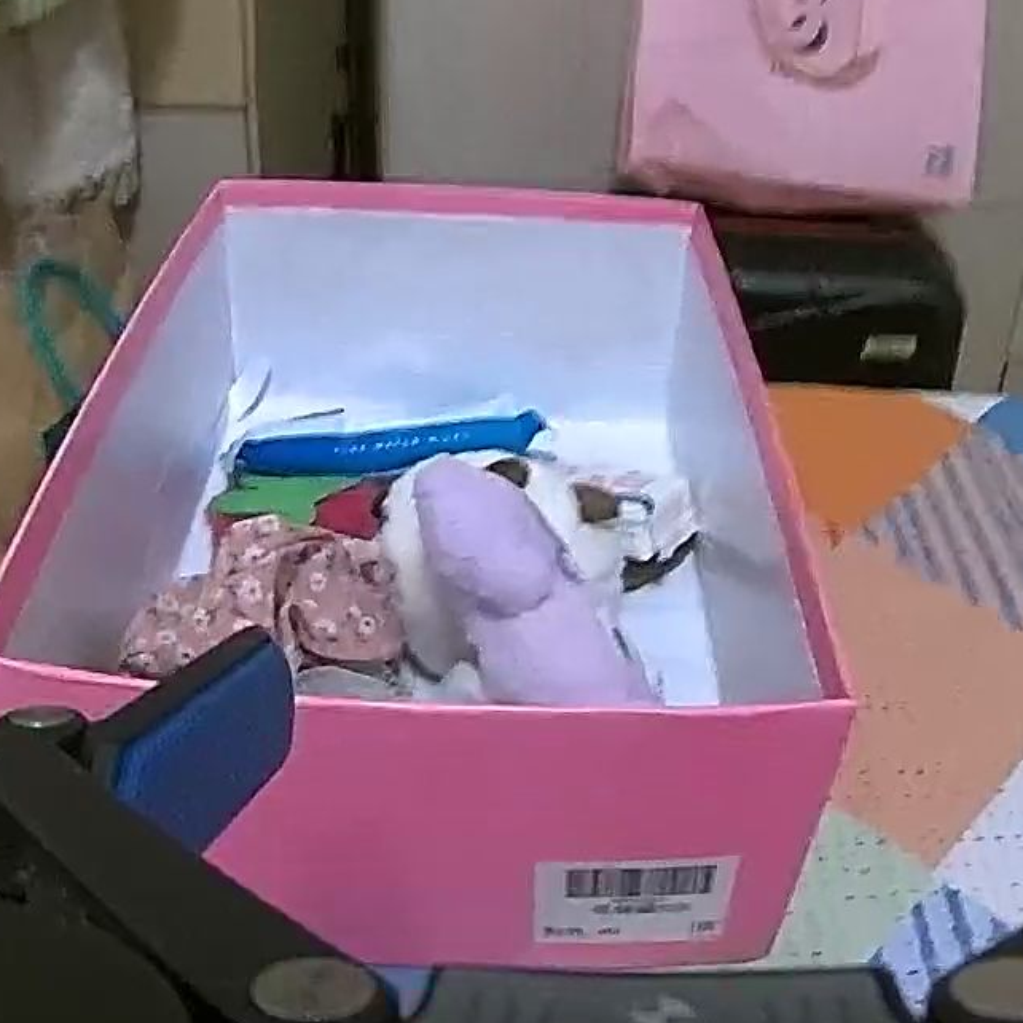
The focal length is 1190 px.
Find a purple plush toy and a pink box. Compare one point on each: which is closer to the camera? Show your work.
Purple plush toy: at (539, 638), depth: about 29.8 cm
Pink box: at (405, 832), depth: about 25.7 cm
Comparison: 25.7 < 29.8
Answer: pink box
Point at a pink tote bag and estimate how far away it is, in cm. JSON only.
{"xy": [813, 56], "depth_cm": 102.6}
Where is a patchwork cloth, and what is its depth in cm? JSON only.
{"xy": [972, 529], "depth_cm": 49.4}
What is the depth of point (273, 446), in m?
0.412
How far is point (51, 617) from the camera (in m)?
0.281
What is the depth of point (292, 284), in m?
0.491
